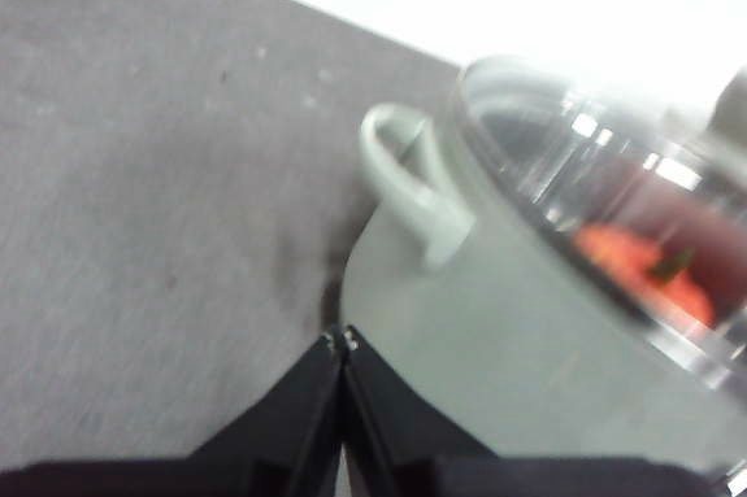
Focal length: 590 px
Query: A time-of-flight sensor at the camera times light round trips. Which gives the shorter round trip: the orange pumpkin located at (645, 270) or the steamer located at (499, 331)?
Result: the steamer
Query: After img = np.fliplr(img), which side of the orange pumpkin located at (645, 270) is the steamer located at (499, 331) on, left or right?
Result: right
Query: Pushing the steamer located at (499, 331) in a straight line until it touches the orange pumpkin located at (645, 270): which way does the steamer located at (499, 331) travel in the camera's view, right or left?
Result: right
